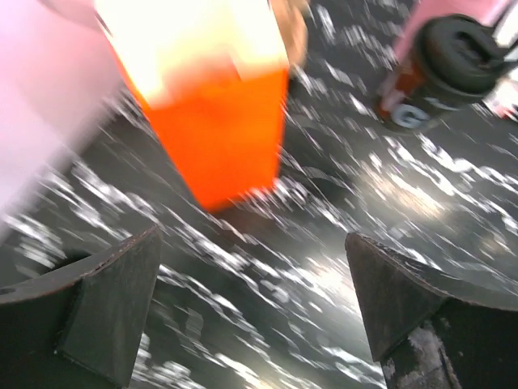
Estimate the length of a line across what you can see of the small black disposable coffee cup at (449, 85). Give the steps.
Physical size ~ 7.0 cm
Edge pixels: (406, 56), (473, 102)
Size in the image = sqrt((473 - 406)**2 + (102 - 56)**2) = 81 px
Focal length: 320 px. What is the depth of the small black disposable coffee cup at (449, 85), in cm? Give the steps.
Distance from the camera = focal length * physical size / size in the image = 320 * 7.0 / 81 = 27.7 cm
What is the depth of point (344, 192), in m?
0.465
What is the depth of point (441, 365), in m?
0.074
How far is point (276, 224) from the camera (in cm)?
45.0
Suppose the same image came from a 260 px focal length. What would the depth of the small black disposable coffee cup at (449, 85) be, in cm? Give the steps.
Distance from the camera = focal length * physical size / size in the image = 260 * 7.0 / 81 = 22.5 cm
